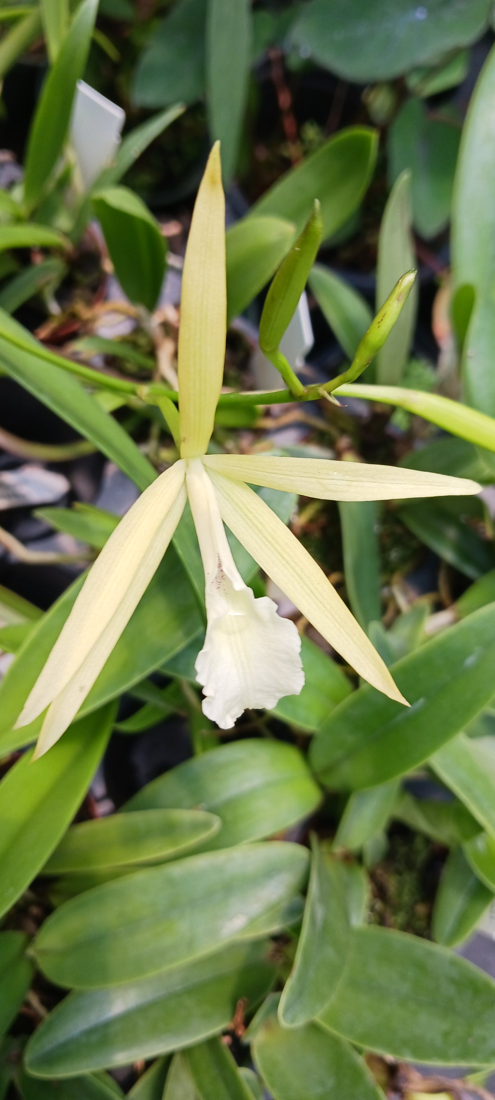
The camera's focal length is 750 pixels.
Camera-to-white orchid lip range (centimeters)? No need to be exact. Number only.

15

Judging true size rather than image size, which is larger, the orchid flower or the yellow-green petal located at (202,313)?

orchid flower

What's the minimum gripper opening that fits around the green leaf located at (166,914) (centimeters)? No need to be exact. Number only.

2

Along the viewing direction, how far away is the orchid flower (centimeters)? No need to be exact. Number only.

15

